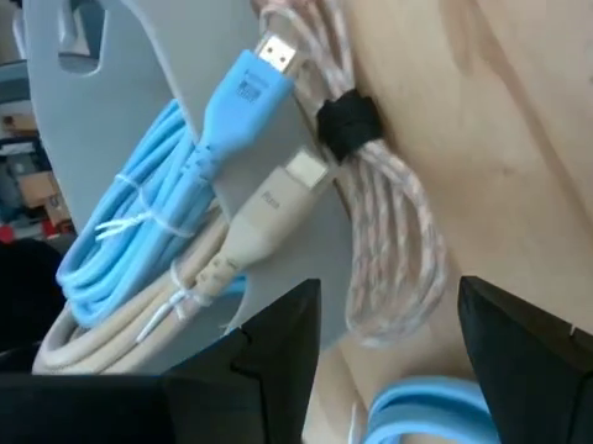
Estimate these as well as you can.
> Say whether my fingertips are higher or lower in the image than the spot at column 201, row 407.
higher
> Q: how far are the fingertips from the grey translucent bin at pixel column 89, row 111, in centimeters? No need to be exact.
24 cm
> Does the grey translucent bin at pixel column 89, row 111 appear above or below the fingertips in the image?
above
